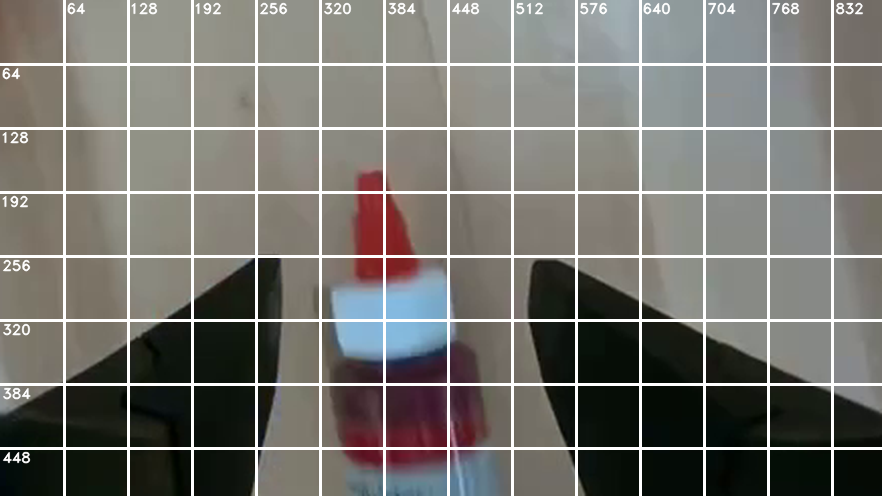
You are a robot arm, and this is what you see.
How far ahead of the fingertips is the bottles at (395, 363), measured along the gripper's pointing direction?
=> about 2.3 cm
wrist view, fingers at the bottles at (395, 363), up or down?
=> down
